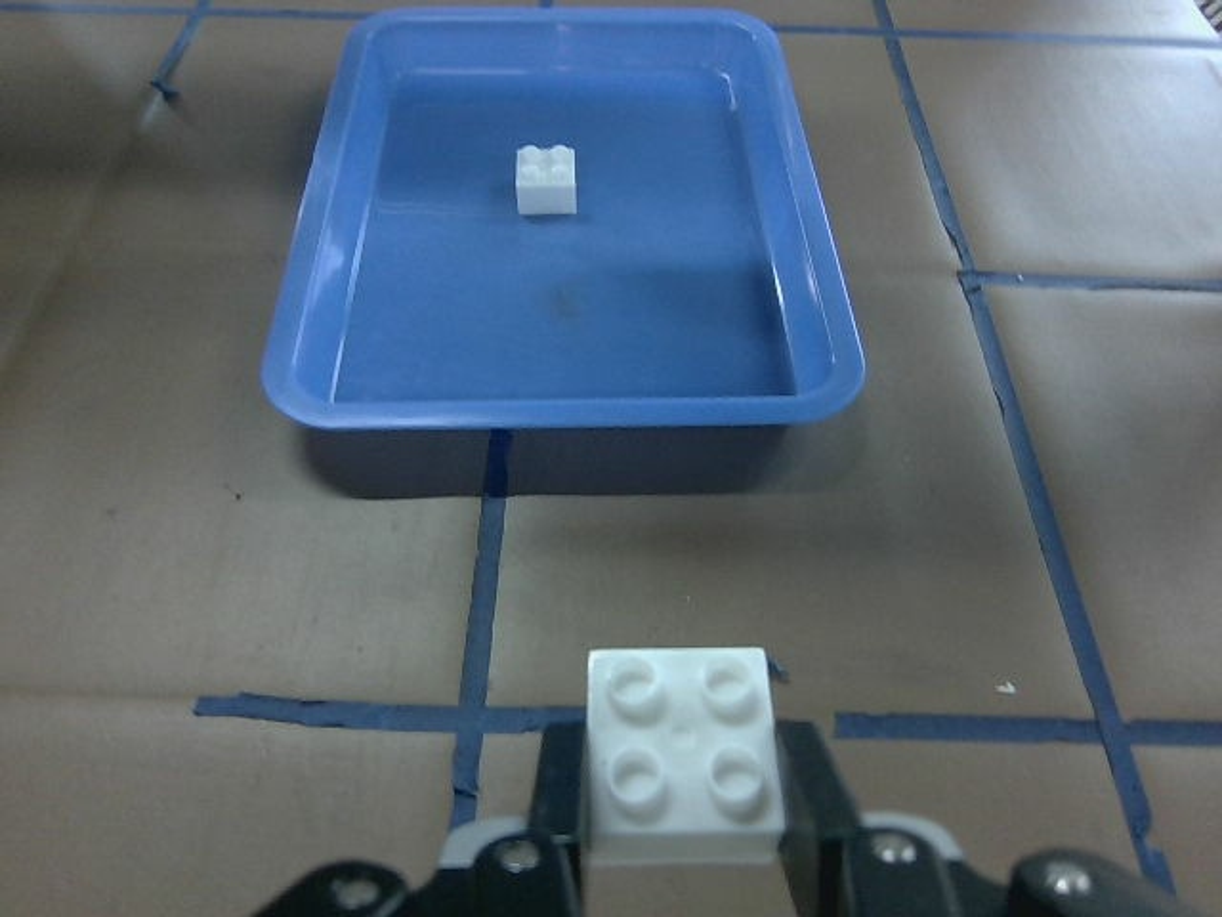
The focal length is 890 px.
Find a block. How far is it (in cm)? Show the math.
Pixel: (680, 746)
Edges: (682, 650), (685, 862)
Span in pixels = sqrt((685 - 682)^2 + (862 - 650)^2) = 212 px
Physical span ≈ 3.4 cm
Distance = focal length * physical span / span in pixels = 890 * 3.4 / 212 = 14.3 cm
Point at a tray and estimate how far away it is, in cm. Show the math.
Pixel: (684, 304)
Edges: (298, 219), (825, 219)
Span in pixels = 825 - 298 = 527 px
Physical span ≈ 26.3 cm
Distance = focal length * physical span / span in pixels = 890 * 26.3 / 527 = 44.4 cm
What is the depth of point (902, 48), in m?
0.61
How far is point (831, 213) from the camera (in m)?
0.50
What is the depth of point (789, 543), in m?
0.37
